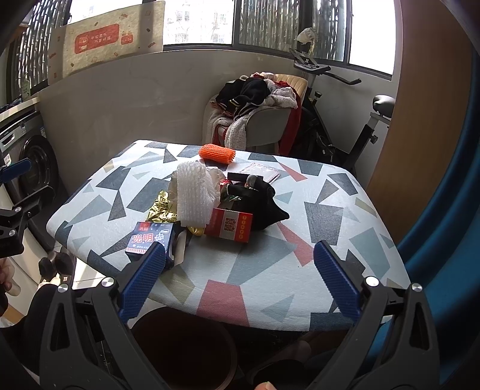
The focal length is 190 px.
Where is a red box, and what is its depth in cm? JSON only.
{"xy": [231, 225], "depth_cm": 34.9}
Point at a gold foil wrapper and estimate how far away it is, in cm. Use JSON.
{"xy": [162, 210], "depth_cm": 38.8}
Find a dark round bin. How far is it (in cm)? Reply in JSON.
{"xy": [183, 345], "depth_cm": 38.6}
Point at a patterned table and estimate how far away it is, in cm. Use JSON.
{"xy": [270, 270], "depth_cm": 30.9}
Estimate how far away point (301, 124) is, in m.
1.22
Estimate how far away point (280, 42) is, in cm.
131.0
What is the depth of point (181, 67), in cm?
103.9
